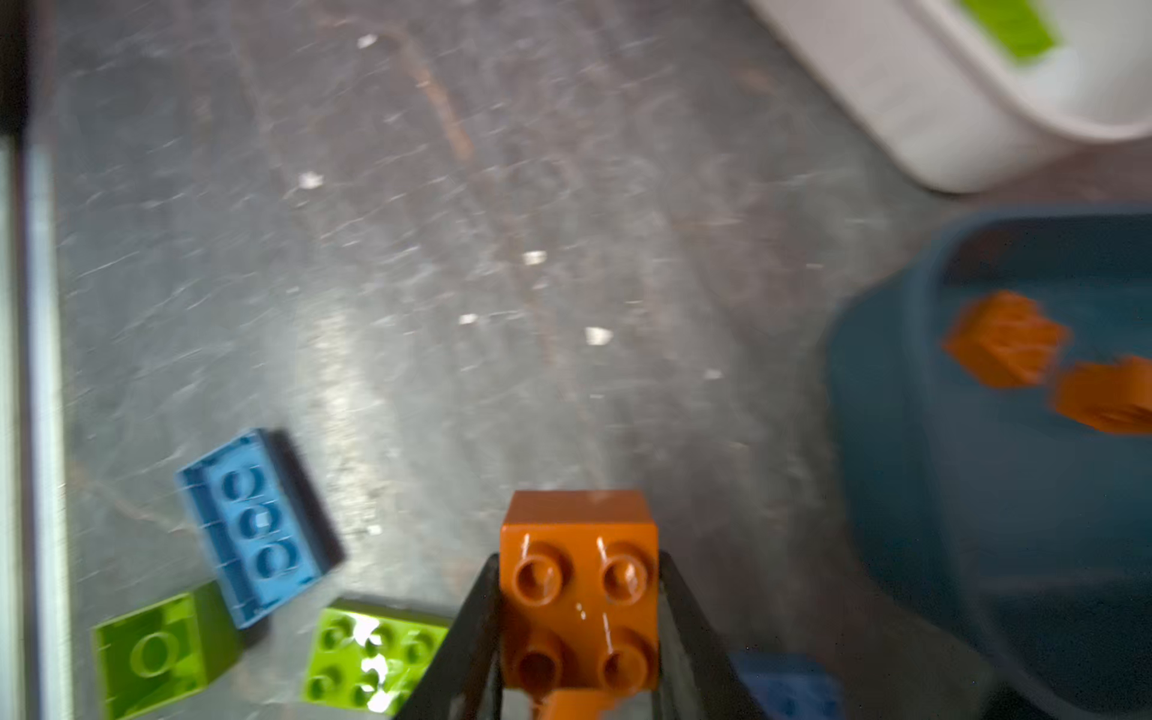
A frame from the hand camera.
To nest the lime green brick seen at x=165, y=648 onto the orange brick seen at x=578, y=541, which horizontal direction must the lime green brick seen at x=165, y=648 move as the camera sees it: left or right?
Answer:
right
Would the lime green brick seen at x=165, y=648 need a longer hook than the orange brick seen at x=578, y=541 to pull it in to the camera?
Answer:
yes
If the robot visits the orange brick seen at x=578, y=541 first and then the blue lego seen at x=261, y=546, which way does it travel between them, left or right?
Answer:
left
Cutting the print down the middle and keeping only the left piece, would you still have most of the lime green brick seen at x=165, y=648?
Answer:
yes
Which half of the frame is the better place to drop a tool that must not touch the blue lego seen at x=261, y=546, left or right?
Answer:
right
